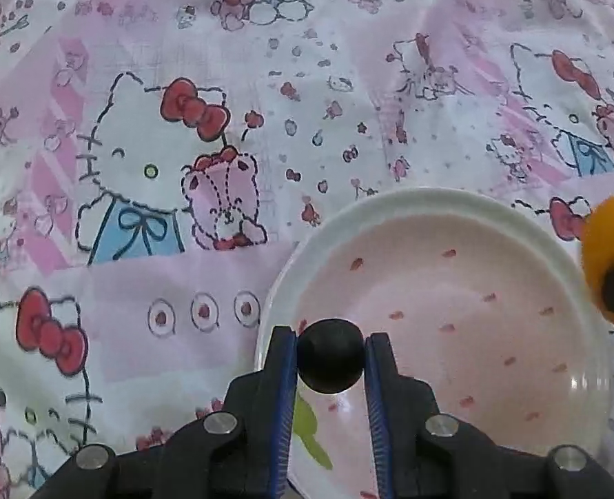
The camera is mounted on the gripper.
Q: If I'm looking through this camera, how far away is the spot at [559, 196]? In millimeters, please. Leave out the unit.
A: 256
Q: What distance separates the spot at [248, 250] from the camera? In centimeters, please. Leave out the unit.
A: 22.4
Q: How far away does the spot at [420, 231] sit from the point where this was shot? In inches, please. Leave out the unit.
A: 9.4
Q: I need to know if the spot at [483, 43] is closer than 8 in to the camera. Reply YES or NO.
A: NO
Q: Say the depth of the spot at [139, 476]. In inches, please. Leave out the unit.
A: 2.6
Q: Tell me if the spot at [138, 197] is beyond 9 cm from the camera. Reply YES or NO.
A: YES
